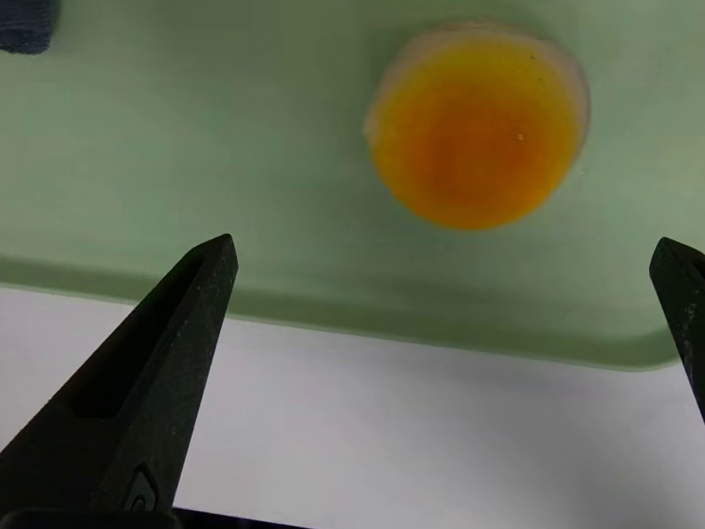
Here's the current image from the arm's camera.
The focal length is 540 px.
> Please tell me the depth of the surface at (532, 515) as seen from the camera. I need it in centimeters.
25.8 cm
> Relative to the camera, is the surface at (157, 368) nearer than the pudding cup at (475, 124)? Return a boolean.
true
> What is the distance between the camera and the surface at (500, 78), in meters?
0.133 m
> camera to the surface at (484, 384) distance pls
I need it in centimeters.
22.6 cm
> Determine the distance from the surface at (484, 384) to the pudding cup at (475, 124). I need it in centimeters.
12.6 cm
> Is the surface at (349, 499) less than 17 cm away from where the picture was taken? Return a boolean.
false
